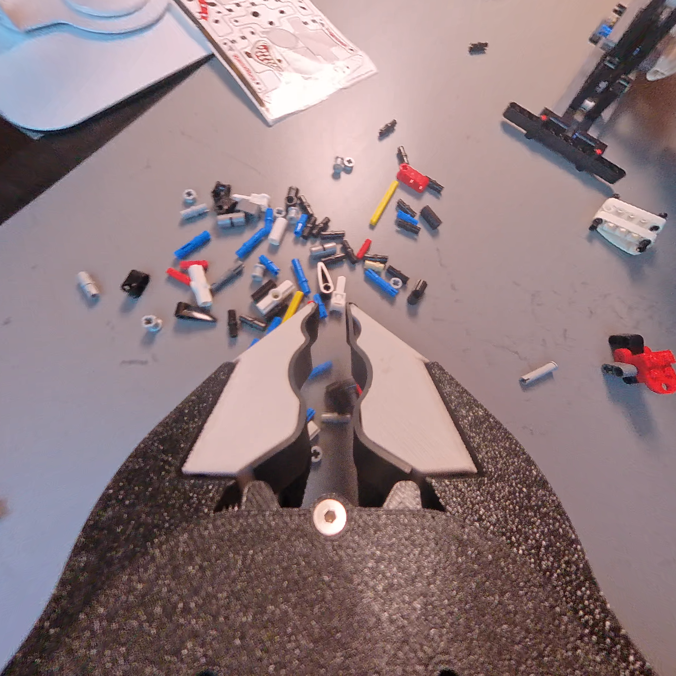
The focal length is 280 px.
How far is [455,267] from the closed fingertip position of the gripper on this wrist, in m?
0.096

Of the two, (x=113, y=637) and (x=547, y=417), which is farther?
(x=547, y=417)

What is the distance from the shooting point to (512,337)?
0.185 metres

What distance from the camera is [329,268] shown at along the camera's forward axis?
0.183 m

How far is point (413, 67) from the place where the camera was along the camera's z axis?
235 millimetres

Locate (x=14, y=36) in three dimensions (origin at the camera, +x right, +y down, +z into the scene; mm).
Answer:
(-221, -206, 194)

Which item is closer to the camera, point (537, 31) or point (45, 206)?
point (45, 206)

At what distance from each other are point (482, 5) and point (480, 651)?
0.434 metres

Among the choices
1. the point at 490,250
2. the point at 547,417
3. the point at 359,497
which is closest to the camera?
the point at 359,497

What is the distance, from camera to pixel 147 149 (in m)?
0.189

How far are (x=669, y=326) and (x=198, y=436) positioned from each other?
0.298 meters

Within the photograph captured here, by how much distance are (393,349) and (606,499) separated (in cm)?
17.4

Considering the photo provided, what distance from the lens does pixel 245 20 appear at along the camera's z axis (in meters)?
0.218

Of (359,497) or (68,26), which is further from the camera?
(68,26)

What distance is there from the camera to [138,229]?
0.174 meters

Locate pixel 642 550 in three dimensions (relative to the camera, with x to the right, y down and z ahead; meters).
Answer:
(0.172, 0.120, 0.160)

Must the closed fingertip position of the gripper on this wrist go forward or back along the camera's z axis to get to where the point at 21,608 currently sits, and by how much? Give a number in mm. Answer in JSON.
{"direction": "back", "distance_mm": 28}

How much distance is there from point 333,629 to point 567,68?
411 millimetres

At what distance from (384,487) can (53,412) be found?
6.81 inches

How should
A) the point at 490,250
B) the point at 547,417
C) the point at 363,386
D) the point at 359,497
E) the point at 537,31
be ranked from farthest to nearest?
the point at 537,31 > the point at 490,250 > the point at 547,417 > the point at 359,497 > the point at 363,386

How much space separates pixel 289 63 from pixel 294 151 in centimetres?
7.8

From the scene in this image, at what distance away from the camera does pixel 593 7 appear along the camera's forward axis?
28.1 cm

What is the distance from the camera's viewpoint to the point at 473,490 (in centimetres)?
6.0

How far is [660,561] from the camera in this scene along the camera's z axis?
0.159 meters

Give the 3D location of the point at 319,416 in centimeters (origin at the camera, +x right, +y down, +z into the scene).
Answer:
(-1.0, 4.4, 15.9)

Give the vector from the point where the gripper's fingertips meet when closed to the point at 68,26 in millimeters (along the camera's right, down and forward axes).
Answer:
(-191, -206, 48)

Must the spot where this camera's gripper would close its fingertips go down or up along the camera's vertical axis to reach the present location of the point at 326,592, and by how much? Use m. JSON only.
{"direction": "down", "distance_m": 0.053}
